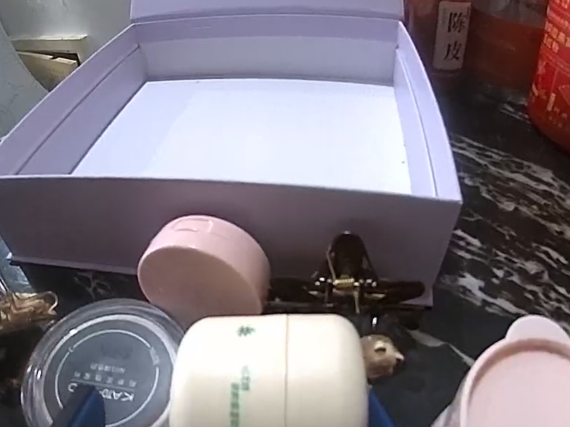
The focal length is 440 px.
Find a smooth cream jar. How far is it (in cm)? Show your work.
Position in the image: (271, 416)
Edges: (168, 409), (367, 409)
Span in the image = 367 - 168 = 199 px
Physical span ≈ 4.6 cm
Depth = focal length * physical span / span in the image = 440 * 4.6 / 199 = 10.2 cm
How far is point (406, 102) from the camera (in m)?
0.25
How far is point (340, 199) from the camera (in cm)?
14.9
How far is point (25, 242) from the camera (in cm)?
21.3
